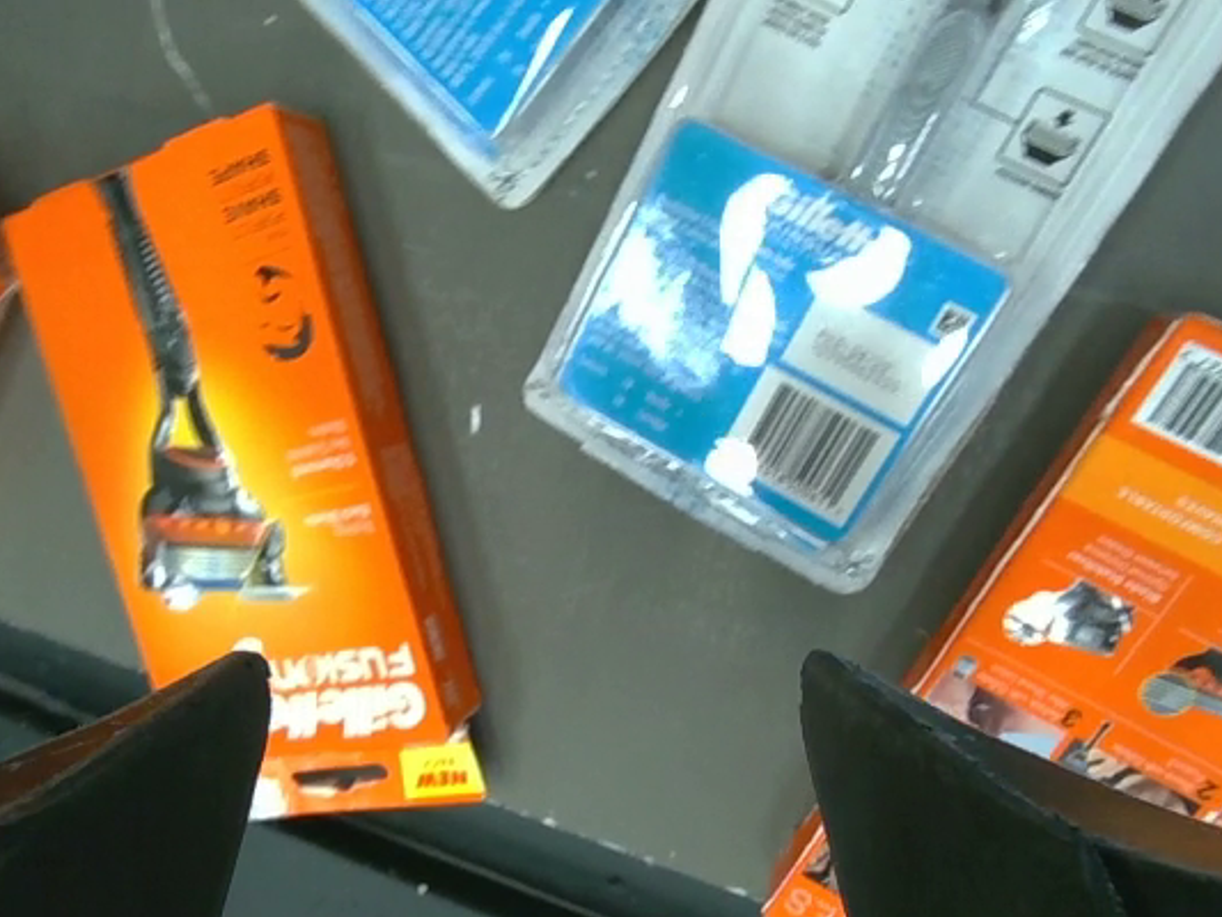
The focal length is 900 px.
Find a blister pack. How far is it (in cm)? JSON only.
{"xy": [879, 179], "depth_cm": 20.5}
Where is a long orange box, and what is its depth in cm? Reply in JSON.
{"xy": [196, 283], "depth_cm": 24.5}
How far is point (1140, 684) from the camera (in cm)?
19.4
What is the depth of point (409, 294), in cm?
25.1
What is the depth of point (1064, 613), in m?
0.20
